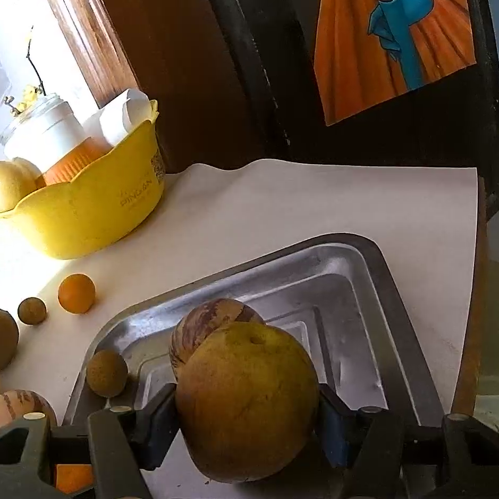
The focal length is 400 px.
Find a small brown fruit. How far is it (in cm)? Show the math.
Pixel: (107, 371)
Edges: (107, 349), (107, 397)
Apparent size = 397 - 349 = 48 px
Real size ≈ 2.9 cm
Depth = focal length · real size / apparent size = 400 · 2.9 / 48 = 24.2 cm
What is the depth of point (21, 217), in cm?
31.8
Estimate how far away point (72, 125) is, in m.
0.337
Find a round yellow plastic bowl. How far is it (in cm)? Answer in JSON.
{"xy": [72, 219], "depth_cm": 33.5}
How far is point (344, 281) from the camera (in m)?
0.219
